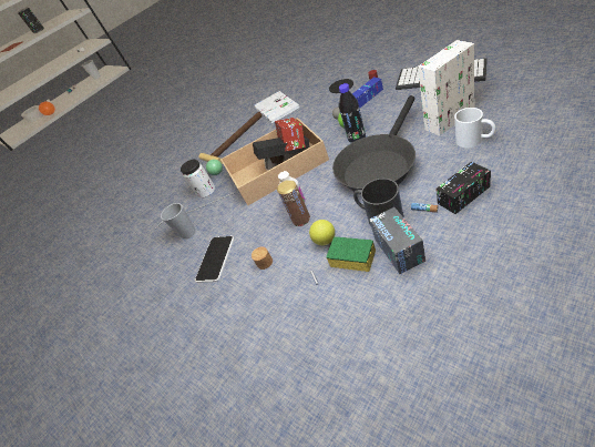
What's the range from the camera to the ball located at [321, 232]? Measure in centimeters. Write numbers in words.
Ninety-seven centimetres.

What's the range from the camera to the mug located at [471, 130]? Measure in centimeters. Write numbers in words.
One hundred four centimetres.

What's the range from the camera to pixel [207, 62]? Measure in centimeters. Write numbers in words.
Two hundred twenty-two centimetres.

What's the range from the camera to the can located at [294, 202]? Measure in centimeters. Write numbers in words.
One hundred two centimetres.

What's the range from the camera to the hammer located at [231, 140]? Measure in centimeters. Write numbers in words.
One hundred fifty centimetres.

